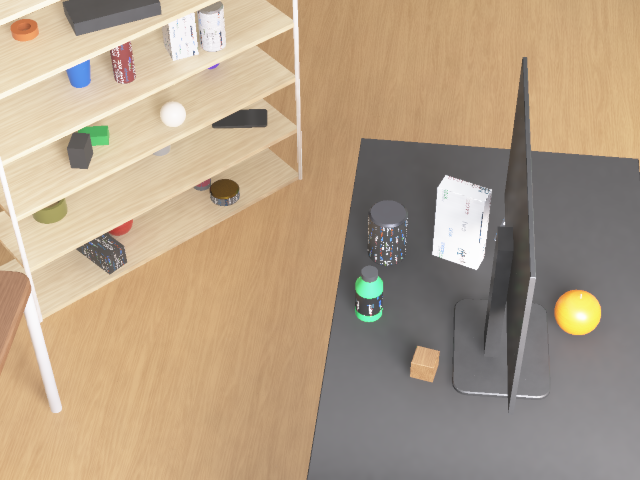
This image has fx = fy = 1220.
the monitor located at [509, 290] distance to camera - 2.02 metres
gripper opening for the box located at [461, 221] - 0.10 metres
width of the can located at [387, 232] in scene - 0.07 metres
